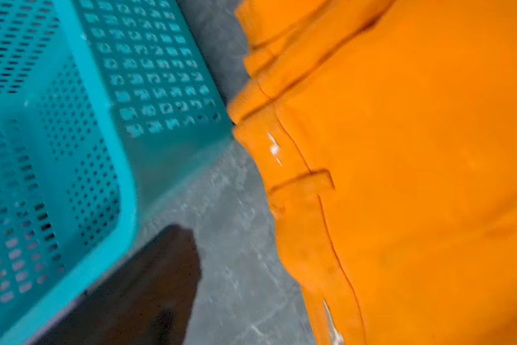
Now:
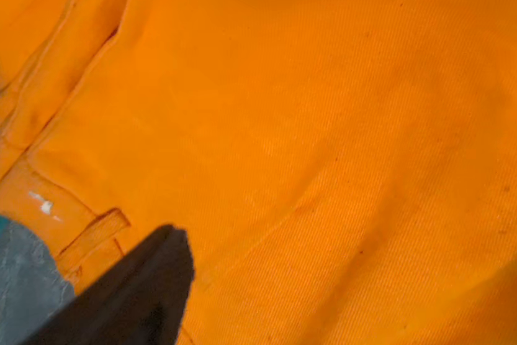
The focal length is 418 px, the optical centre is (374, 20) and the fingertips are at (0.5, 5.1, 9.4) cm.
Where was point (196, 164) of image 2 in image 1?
[404, 157]
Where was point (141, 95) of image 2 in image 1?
[376, 84]
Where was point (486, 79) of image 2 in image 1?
out of view
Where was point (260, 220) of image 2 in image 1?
[449, 227]
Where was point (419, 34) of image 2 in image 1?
out of view
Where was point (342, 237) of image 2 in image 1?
out of view
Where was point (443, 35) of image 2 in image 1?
out of view
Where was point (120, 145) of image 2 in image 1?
[345, 119]
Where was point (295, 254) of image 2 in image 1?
[477, 271]
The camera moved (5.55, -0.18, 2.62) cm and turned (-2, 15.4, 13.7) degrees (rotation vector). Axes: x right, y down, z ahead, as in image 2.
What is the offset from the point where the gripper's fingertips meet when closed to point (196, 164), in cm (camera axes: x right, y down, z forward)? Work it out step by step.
Same point in image 1: (404, 157)
Lens distortion: small
With the camera's turn undone = (404, 157) rotated by (2, -15.4, -13.7) degrees = (322, 144)
Shift in x = 322 − 196 = 126 px
Pixels from centre = 322 − 374 = -52 px
Depth = (focal length × move right − pixels from centre × move ahead) ÷ shift = (418 × 5.55 − (-52) × 2.62) ÷ 126 = (2319.9 − (-136.24)) ÷ 126 = 2456.14 ÷ 126 = 19.5 cm
Right of the camera ≈ -8.3 cm
Down from the camera ≈ 6.3 cm
Offset = (right, down, depth) − fingertips = (-8.3, 6.3, 19.5) − (0.5, 5.1, 9.4) = (-8.8, 1.2, 10.1) cm
Is that point where the fingertips would close? no
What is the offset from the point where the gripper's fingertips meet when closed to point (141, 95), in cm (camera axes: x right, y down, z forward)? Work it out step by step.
Same point in image 1: (376, 84)
Lens distortion: small
With the camera's turn undone = (376, 84) rotated by (2, -15.4, -13.7) degrees = (276, 82)
Shift in x = 276 − 141 = 135 px
Pixels from centre = 276 − 374 = -98 px
Depth = (focal length × move right − pixels from centre × move ahead) ÷ shift = (418 × 5.55 − (-98) × 2.62) ÷ 135 = (2319.9 − (-256.76)) ÷ 135 = 2576.66 ÷ 135 = 19.1 cm
Right of the camera ≈ -10.7 cm
Down from the camera ≈ 3.2 cm
Offset = (right, down, depth) − fingertips = (-10.7, 3.2, 19.1) − (0.5, 5.1, 9.4) = (-11.2, -1.9, 9.7) cm
Is that point where the fingertips would close? no
